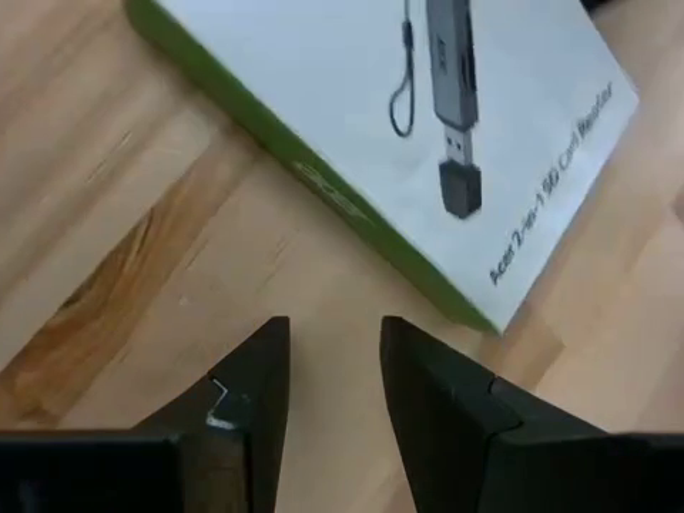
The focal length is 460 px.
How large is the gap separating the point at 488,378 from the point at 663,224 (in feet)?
0.481

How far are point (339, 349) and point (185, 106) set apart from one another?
7.0 centimetres

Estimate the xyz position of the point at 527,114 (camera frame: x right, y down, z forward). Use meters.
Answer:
(0.048, -0.037, 0.123)

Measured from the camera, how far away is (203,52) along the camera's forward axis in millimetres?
87

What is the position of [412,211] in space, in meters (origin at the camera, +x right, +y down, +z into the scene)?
(0.016, -0.010, 0.109)

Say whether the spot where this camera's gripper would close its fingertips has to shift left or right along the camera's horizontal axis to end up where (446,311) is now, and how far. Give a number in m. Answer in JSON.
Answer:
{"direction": "right", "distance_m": 0.029}

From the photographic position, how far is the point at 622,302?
174 mm

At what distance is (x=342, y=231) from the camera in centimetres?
11.9

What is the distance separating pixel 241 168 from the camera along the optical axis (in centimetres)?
10.6

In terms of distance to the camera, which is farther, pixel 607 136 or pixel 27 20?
pixel 607 136

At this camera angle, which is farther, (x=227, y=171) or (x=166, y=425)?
(x=227, y=171)

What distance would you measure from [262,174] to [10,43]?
0.056 m

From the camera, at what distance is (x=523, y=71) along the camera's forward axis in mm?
122

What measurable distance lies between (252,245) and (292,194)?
0.63 inches

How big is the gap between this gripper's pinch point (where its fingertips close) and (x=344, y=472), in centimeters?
4.1

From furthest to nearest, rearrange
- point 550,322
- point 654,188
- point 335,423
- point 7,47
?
point 654,188
point 550,322
point 335,423
point 7,47

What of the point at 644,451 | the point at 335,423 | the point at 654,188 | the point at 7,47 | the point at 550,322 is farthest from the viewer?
the point at 654,188

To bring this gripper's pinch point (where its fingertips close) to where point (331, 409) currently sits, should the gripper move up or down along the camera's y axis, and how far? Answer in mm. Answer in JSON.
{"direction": "down", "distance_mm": 20}

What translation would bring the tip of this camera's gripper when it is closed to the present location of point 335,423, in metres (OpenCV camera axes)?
(-0.002, 0.024, 0.012)

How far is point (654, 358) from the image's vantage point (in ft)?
0.608

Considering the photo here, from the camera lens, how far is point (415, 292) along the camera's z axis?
131 millimetres

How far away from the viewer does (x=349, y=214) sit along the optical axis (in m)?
0.114

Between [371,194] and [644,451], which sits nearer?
[644,451]

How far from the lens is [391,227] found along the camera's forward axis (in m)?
0.108

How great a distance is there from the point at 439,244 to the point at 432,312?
0.092 ft

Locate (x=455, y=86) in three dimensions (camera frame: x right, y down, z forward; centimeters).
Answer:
(2.6, -4.0, 11.1)

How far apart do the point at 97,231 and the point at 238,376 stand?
0.047m
